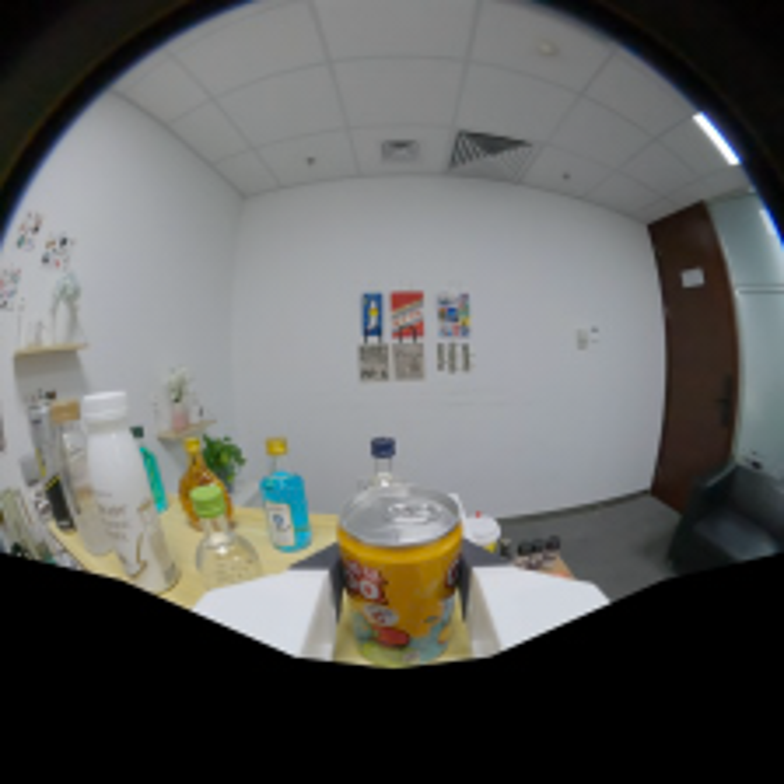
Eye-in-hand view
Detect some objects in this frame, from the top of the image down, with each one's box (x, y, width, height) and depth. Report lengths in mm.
- colorful poster: [392, 290, 32, 50]; 1886 mm
- colorful poster: [438, 294, 31, 46]; 1881 mm
- colorful poster: [364, 294, 18, 49]; 1887 mm
- white vase: [172, 402, 17, 28]; 1253 mm
- teal bottle: [130, 427, 38, 84]; 254 mm
- green potted plant: [203, 434, 42, 60]; 1290 mm
- blue liquid bottle: [259, 438, 53, 115]; 221 mm
- clear bottle with blue cap: [368, 438, 31, 48]; 224 mm
- clear bottle with green cap: [189, 486, 73, 106]; 122 mm

